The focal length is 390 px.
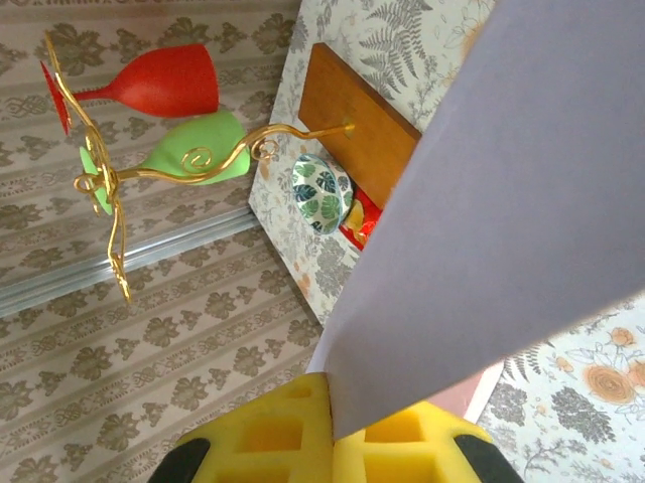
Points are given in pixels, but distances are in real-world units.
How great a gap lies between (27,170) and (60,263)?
28.1cm

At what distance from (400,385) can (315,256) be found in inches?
27.83

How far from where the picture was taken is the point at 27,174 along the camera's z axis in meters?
0.560

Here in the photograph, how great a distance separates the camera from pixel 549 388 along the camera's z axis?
433 mm

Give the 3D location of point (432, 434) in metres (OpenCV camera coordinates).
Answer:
(0.017, 0.031, 0.063)

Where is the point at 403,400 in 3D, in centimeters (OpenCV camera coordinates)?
(1.2, 2.5, 6.1)

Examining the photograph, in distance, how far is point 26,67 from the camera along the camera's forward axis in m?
0.439

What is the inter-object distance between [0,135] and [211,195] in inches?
16.26

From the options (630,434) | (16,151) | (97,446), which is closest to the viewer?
(630,434)

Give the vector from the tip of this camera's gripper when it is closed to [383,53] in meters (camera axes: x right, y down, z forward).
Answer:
(0.067, -0.256, 0.366)

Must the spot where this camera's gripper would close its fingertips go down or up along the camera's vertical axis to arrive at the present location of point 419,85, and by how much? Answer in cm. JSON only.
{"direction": "up", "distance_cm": 20.9}

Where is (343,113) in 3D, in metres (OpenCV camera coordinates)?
(0.024, -0.171, 0.525)

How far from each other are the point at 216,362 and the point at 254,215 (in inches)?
14.47

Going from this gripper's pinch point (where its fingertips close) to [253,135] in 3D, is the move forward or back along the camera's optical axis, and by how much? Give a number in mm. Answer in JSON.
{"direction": "forward", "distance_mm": 347}

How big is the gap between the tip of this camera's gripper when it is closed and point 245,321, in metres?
0.831

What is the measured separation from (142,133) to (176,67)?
0.213m

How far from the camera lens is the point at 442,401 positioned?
53.7cm

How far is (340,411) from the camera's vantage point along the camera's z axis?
0.232 feet

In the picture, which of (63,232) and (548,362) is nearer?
(548,362)

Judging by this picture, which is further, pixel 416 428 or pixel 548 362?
pixel 548 362

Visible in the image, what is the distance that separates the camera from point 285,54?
2.081 ft

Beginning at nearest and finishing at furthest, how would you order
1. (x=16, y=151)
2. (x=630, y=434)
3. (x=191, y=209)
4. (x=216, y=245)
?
(x=630, y=434) < (x=16, y=151) < (x=191, y=209) < (x=216, y=245)

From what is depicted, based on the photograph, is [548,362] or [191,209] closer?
[548,362]

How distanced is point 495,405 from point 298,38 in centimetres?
57.9

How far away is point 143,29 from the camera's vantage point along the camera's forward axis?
0.475 m

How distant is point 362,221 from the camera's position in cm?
54.6

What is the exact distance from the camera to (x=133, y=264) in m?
0.861
